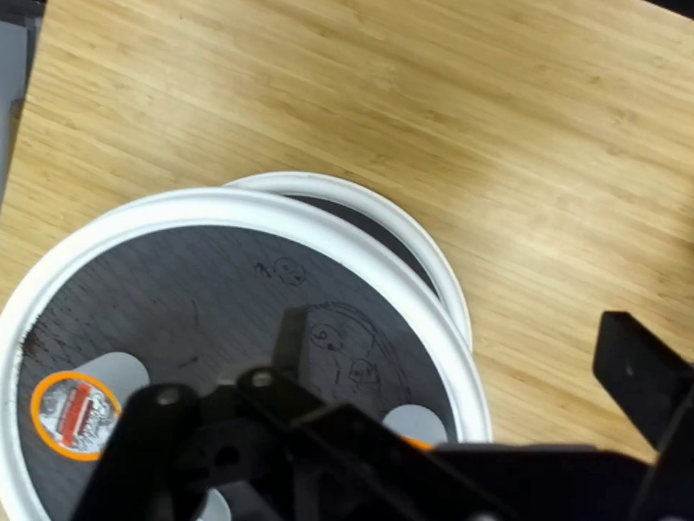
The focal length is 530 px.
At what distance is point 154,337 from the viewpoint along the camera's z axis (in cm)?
30.4

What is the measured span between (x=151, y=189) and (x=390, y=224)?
0.218 meters

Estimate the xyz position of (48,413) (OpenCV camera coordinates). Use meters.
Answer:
(-0.151, 0.078, 0.272)

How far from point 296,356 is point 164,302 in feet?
0.632

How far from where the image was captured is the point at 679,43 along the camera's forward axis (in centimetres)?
38.5

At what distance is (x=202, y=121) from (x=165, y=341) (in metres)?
0.224

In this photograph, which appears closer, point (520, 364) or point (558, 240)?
point (558, 240)

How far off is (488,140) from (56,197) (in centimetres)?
38.7

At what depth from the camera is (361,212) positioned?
0.424m

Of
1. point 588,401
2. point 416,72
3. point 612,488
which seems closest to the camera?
point 612,488

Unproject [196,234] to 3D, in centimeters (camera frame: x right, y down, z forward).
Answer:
(-8.0, -1.4, 28.4)

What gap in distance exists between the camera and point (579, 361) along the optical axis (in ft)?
1.471

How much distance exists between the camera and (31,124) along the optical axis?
479 millimetres

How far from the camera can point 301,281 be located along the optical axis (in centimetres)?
28.2

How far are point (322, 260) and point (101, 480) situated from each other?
0.196 m

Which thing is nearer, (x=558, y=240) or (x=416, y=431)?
(x=416, y=431)

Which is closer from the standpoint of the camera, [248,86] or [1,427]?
[1,427]

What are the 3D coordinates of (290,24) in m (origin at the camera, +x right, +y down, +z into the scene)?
(-0.045, -0.188, 0.425)

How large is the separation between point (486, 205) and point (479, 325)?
0.104 metres

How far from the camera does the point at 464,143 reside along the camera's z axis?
0.425m

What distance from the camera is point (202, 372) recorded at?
305 mm

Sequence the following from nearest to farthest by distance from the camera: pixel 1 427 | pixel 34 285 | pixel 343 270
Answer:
pixel 343 270 → pixel 34 285 → pixel 1 427

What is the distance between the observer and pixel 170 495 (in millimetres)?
86
